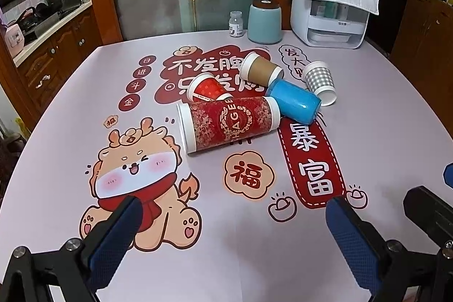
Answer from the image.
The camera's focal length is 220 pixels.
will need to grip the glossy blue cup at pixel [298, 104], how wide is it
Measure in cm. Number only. 6.6
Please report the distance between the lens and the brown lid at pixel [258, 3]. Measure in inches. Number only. 24.2
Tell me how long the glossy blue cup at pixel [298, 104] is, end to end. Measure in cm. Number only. 10.7
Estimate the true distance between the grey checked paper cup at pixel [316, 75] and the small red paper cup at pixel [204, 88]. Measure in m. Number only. 0.251
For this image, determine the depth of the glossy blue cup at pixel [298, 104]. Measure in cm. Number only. 41.0
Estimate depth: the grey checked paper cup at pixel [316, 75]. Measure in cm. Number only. 46.2
